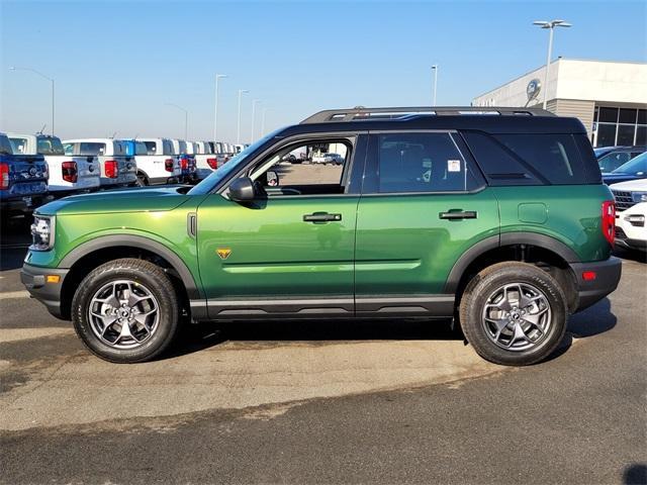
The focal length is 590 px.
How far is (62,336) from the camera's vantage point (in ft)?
17.8

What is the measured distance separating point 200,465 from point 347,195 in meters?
2.30

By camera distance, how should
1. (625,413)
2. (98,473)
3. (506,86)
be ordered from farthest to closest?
(506,86)
(625,413)
(98,473)

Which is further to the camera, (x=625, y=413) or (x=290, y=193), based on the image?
(x=290, y=193)

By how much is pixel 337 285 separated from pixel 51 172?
1066 cm

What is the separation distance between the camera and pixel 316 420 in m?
3.74

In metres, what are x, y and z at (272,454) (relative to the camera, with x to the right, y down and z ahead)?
(-0.29, 1.19, 3.31)

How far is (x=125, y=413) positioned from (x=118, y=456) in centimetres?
58

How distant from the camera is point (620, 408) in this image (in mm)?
3932

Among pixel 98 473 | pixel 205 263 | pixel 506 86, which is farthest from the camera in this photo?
pixel 506 86

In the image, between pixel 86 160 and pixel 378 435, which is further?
pixel 86 160

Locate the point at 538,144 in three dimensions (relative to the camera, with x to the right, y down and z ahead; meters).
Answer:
(1.74, -0.79, 4.77)

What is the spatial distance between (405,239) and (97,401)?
2503 mm

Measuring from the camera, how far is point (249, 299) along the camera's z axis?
4.64 metres

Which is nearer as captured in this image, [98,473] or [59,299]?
[98,473]

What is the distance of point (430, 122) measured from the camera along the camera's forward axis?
15.8ft

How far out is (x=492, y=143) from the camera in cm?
476

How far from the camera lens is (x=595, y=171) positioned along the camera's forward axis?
4742mm

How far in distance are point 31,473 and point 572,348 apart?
4255 mm

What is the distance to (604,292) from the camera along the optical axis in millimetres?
4773

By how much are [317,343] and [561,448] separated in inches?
94.1

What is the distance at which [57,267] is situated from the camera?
4633 millimetres

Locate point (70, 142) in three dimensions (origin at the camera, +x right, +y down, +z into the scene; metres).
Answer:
(-8.58, -3.37, 20.00)
